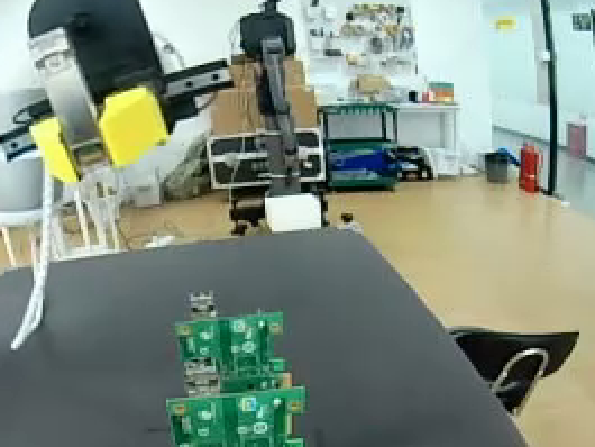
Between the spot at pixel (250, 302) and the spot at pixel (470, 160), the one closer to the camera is the spot at pixel (250, 302).
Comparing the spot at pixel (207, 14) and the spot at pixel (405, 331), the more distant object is the spot at pixel (207, 14).
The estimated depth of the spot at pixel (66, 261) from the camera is 0.79 m.
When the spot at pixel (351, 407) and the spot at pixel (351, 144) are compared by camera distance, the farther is the spot at pixel (351, 144).
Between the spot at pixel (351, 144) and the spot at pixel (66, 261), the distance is 3.65 m.
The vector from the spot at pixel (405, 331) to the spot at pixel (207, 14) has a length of 4.10 m.
